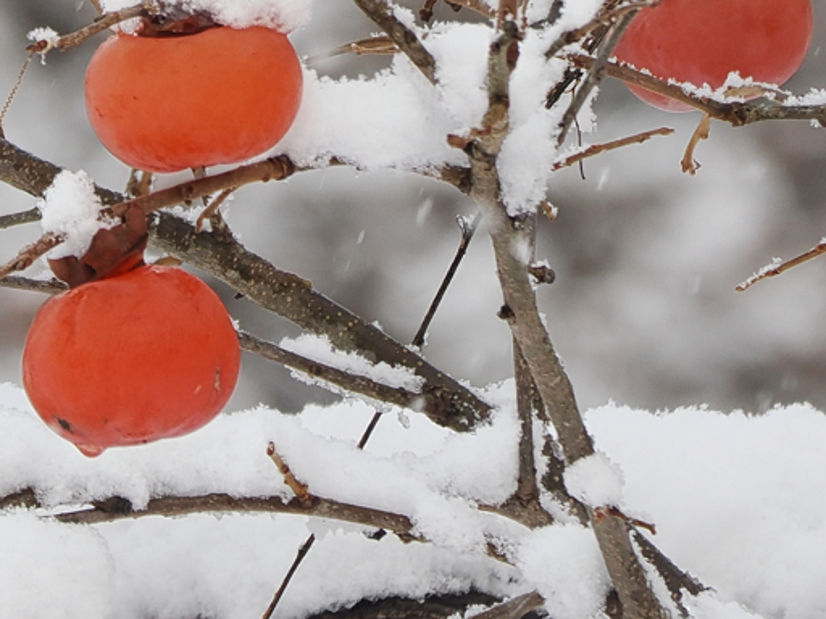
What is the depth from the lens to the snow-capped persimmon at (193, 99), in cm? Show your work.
Edge pixels: (85, 103), (302, 87)
Physical size across the line of sight: about 8.0 cm
Apparent size = sqrt((302 - 85)^2 + (103 - 87)^2) = 218 px
Focal length: about 13380 px
Depth = focal length * physical size / apparent size = 13380 * 8.0 / 218 = 491.0 cm
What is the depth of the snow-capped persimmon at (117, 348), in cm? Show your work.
Edge pixels: (22, 359), (240, 359)
Physical size across the line of sight: about 8.0 cm
Apparent size = 240 - 22 = 218 px
Depth = focal length * physical size / apparent size = 13380 * 8.0 / 218 = 491.0 cm
